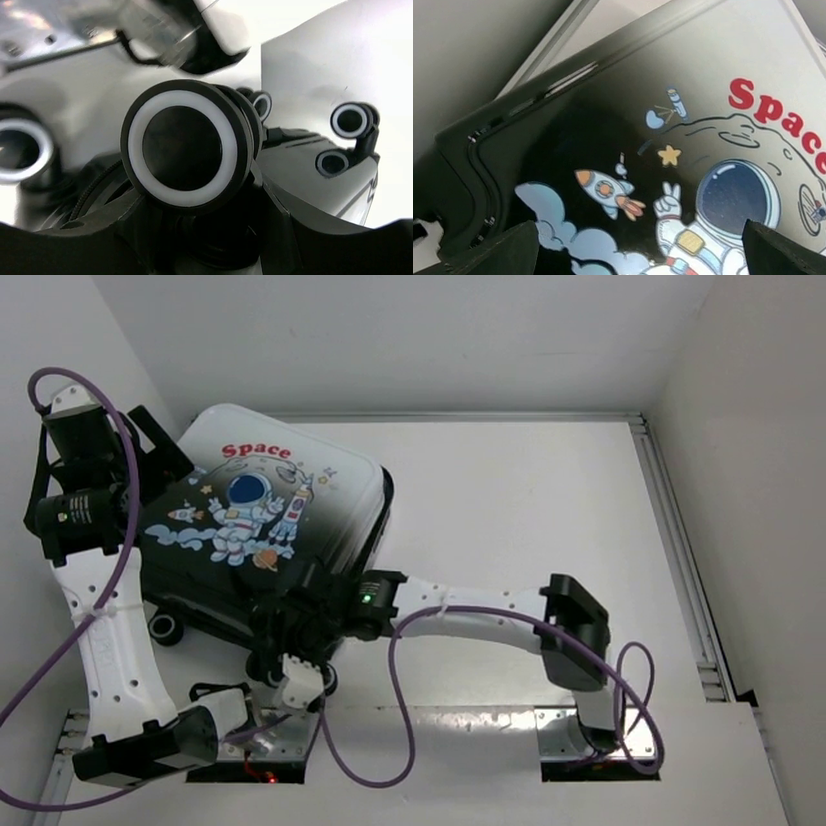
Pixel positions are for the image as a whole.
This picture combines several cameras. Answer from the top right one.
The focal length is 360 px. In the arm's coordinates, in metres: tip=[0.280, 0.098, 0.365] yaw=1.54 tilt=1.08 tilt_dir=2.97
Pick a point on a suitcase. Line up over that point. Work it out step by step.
Suitcase: pixel (743, 147)
Where the gripper would land: (603, 239)
Gap right in the picture ~ 0.119 m
Gap up in the picture ~ 0.079 m
Picture right, in the arm's axes = (cos(yaw), sin(yaw)) = (cos(1.54), sin(1.54)) = (0.031, 1.000)
Picture up, in the arm's axes = (-sin(yaw), cos(yaw)) = (-1.000, 0.031)
Move = gap right * picture right + gap up * picture up = 0.119 * (0.031, 1.000) + 0.079 * (-1.000, 0.031) = (-0.075, 0.121) m
New position = tip + move = (0.280, 0.098) + (-0.075, 0.121) = (0.205, 0.219) m
Length of the move = sqrt((-0.075)**2 + 0.121**2) = 0.142 m
Lined up already (within 0.02 m)? 0.142 >= 0.02, so no
